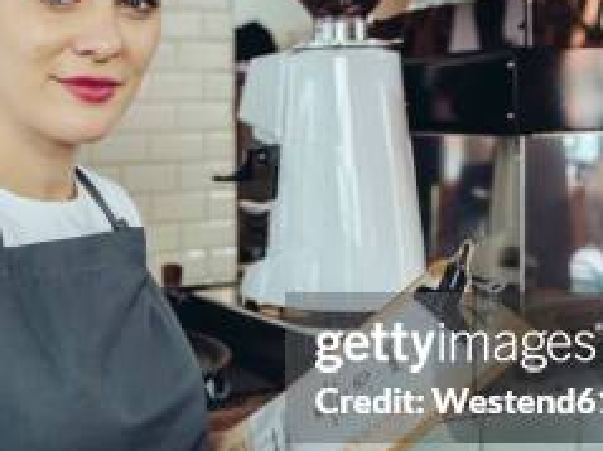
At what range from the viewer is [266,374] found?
1824 mm

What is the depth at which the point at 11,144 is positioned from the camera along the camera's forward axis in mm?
1122

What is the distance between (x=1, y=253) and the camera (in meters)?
1.05

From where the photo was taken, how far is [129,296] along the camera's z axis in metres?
1.16

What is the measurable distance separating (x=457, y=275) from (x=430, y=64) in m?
0.92

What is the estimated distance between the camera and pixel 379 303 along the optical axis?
1725 millimetres

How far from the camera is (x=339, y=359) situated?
1.22 m

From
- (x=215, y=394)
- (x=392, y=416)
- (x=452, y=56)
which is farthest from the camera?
(x=452, y=56)

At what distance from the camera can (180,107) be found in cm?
376

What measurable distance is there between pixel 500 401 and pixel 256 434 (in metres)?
0.61

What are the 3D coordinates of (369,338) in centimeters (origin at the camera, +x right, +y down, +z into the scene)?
(7, 11, 116)

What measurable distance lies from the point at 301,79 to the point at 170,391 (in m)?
0.68

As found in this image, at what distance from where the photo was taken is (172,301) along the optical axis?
6.80ft

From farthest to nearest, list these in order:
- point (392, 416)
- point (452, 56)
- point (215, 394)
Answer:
1. point (452, 56)
2. point (215, 394)
3. point (392, 416)

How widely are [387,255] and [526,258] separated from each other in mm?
258

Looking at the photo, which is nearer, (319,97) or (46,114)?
(46,114)

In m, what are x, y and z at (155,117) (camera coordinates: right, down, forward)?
(-0.47, -0.35, 3.71)

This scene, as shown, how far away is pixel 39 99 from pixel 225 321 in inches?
37.8

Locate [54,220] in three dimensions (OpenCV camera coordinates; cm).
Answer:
(-25, 0, 117)

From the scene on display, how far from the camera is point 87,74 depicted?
1.07 m

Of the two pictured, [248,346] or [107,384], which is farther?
[248,346]

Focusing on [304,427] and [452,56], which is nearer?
[304,427]

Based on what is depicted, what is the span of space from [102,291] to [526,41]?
0.95 metres
